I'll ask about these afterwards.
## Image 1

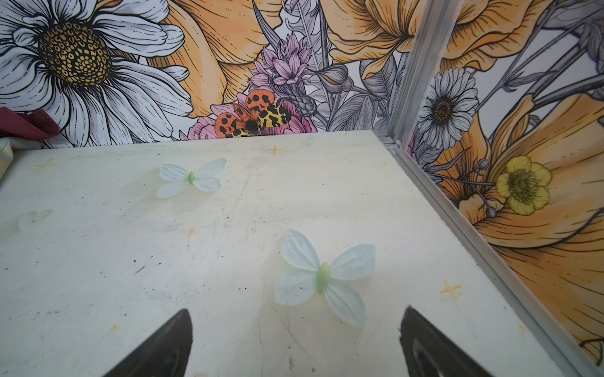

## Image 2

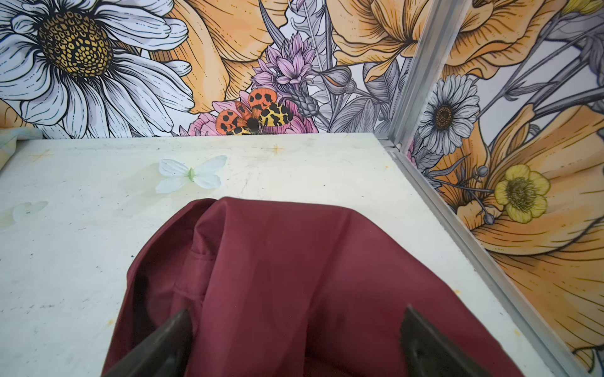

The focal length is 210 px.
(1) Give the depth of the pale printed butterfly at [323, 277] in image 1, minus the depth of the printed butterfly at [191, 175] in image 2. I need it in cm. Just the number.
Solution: -10.7
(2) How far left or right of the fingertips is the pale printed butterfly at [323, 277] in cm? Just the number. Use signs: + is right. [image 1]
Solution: 3.0
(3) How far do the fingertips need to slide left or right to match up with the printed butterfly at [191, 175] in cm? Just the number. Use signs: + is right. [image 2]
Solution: -15.5
